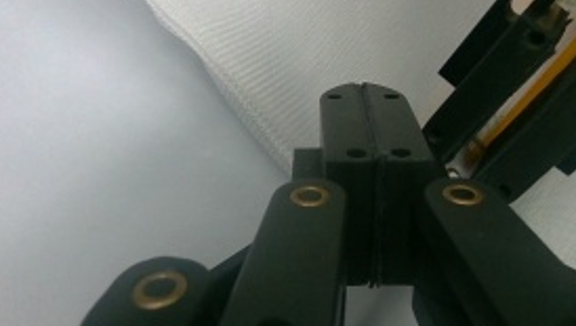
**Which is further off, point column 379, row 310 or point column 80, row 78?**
Point column 80, row 78

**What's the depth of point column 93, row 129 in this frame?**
Roughly 10.7 centimeters

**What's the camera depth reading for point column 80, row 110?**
Roughly 10.9 centimeters

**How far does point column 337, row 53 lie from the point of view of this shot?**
Roughly 11.1 centimeters

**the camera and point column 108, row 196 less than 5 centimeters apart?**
No

